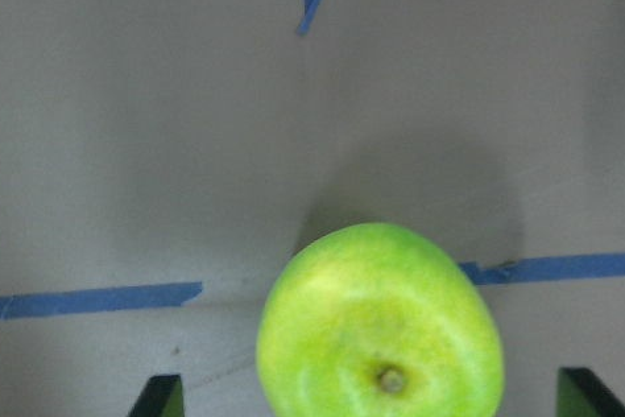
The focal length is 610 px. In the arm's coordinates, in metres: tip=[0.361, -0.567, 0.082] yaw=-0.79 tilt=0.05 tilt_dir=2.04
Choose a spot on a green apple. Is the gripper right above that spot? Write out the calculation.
Green apple: pixel (380, 349)
Going straight down, the gripper lands at: (363, 340)
Error right in the picture ≈ 0.006 m
Error up in the picture ≈ -0.003 m
Picture right, in the arm's axes = (cos(yaw), sin(yaw)) = (cos(-0.79), sin(-0.79)) = (0.704, -0.710)
Picture up, in the arm's axes = (-sin(yaw), cos(yaw)) = (0.710, 0.704)
Move = error right · picture right + error up · picture up = 0.006 · (0.704, -0.710) + (-0.003) · (0.710, 0.704) = (0.002, -0.006) m
Target = tip + move = (0.361, -0.567) + (0.002, -0.006) = (0.363, -0.573) m
Distance to move = √(0.002² + (-0.006)²) = 0.006 m
Lined up (within 0.02 m)? 0.006 < 0.02, so yes
